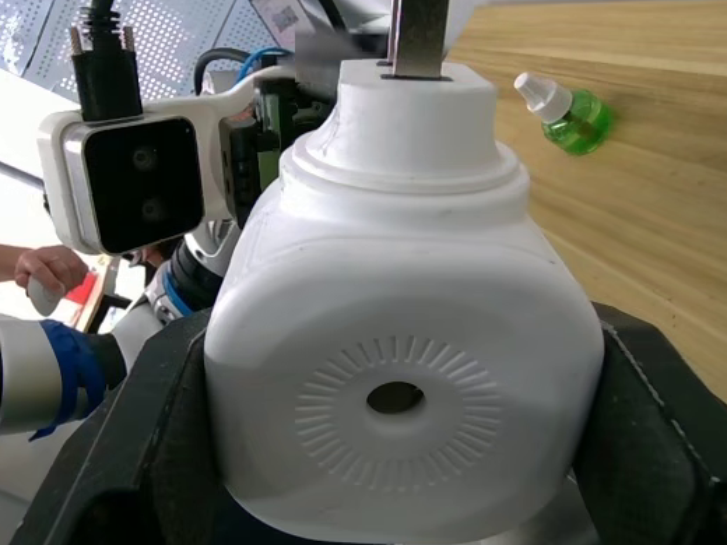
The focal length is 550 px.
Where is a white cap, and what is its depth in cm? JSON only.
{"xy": [550, 101], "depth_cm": 40.0}
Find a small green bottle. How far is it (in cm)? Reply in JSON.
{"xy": [578, 120], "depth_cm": 40.5}
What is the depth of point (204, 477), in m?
0.078
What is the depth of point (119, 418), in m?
0.066
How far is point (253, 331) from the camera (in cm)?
7.2
